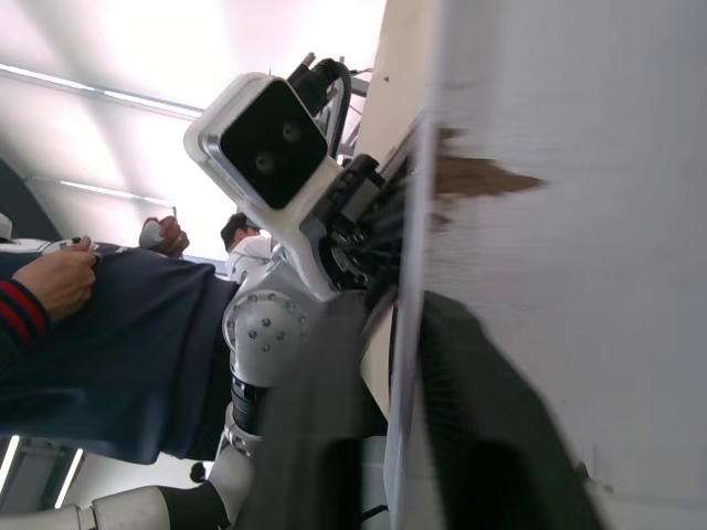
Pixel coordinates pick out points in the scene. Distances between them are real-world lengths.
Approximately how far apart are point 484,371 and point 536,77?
76 mm

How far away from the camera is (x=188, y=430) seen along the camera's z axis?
91.4 cm

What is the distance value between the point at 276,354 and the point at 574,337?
0.20 metres

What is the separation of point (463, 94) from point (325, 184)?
0.09 metres

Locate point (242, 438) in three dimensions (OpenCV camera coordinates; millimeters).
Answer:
(-76, 126, 312)

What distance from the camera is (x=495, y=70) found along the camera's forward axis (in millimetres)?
105

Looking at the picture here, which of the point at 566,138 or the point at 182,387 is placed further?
the point at 182,387

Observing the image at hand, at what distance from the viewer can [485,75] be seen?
0.342ft

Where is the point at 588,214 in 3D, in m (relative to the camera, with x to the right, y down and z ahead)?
(0.056, -0.012, 0.101)

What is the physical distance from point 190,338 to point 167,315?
0.07m

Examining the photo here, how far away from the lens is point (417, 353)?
7.9 cm

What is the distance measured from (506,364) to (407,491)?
0.03m

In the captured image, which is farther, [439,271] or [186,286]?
[186,286]

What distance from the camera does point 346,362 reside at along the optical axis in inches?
3.17

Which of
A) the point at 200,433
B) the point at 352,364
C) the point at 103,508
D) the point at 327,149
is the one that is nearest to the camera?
the point at 352,364

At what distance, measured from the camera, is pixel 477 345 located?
7.2 cm

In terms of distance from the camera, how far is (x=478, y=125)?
102 mm

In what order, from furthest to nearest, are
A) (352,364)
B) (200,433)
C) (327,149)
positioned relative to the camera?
(200,433) → (327,149) → (352,364)

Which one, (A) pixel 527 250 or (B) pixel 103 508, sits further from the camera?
(B) pixel 103 508

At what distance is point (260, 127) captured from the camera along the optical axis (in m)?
0.17

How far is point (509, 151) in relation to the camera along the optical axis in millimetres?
102

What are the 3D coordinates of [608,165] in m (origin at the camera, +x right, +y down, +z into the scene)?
(0.062, -0.024, 0.103)

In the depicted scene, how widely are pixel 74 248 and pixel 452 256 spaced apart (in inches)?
39.93
